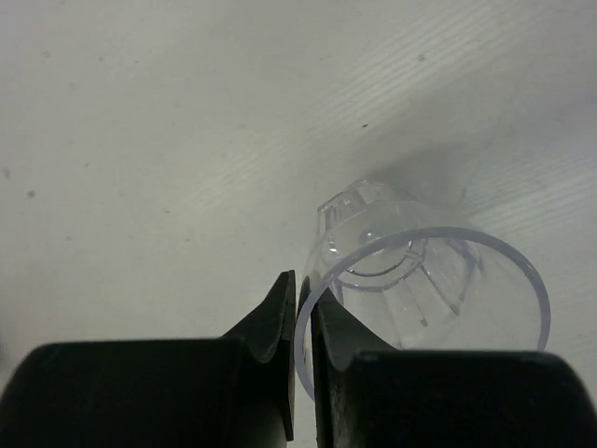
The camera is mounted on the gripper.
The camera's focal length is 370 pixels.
Can you tell me which is farther away, the spot at (407, 427) or the spot at (392, 339)?
(A) the spot at (407, 427) (B) the spot at (392, 339)
=> (B)
Depth reading at the spot at (522, 172)?
(A) 0.09 m (B) 0.20 m
=> (B)
How much distance separates the camera from the spot at (82, 173)?
(A) 0.42 m (B) 0.19 m (C) 0.28 m
=> (C)
